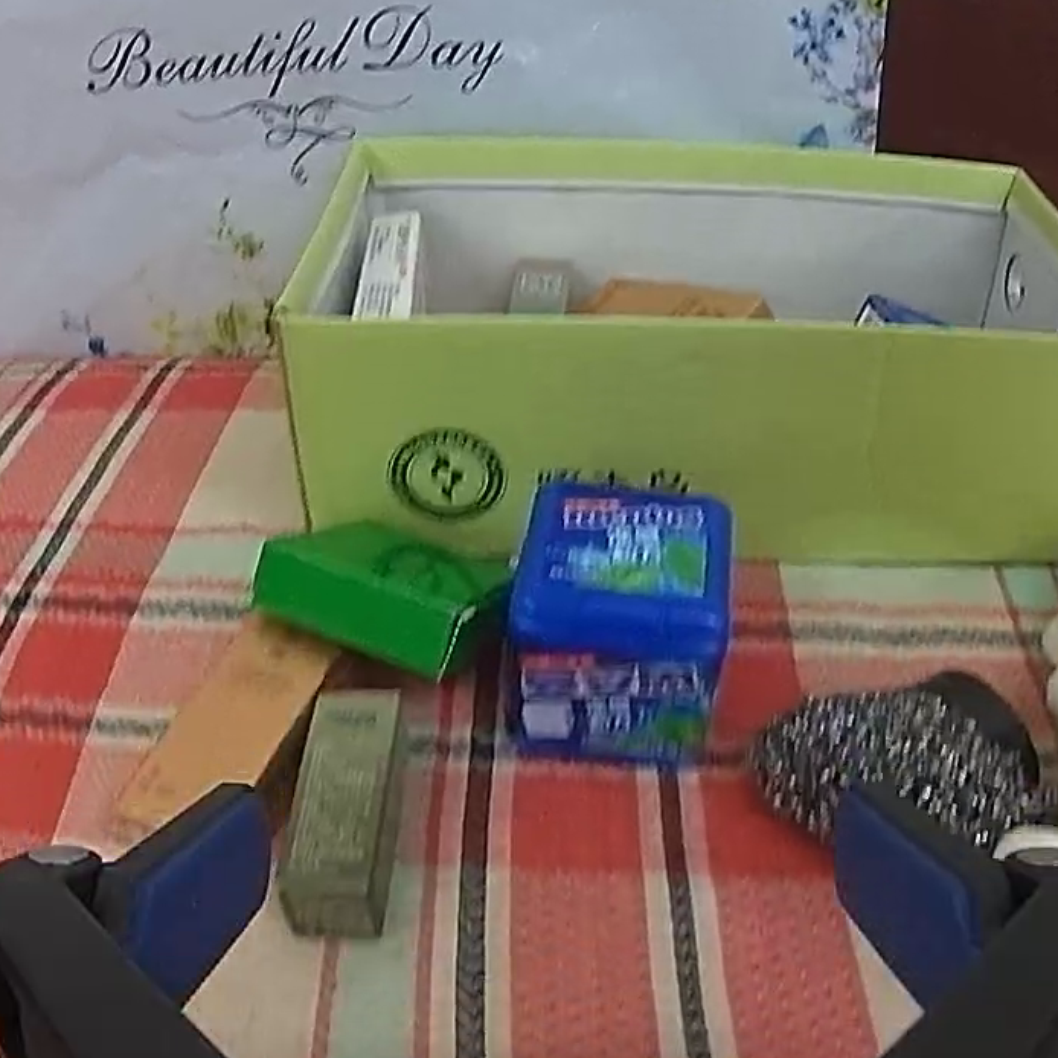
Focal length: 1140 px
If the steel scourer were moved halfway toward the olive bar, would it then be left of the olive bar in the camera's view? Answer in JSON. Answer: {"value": "no"}
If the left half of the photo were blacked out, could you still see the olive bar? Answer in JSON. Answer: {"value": "no"}
